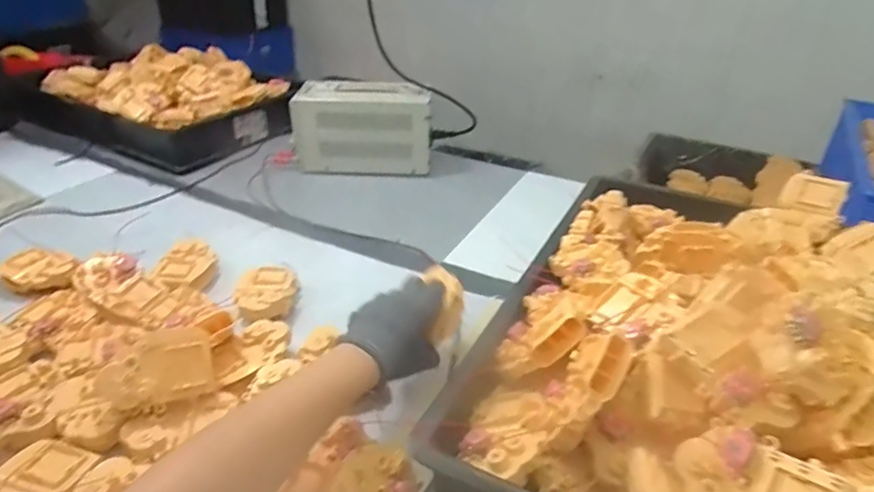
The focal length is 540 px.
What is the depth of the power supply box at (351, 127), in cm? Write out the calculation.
Edge pixels: (291, 125), (430, 129)
Real size ~ 26.5 cm
Apparent size = sqrt((430 - 291)**2 + (129 - 125)**2) = 139 px
Depth = focal length * real size / apparent size = 540 * 26.5 / 139 = 102.9 cm
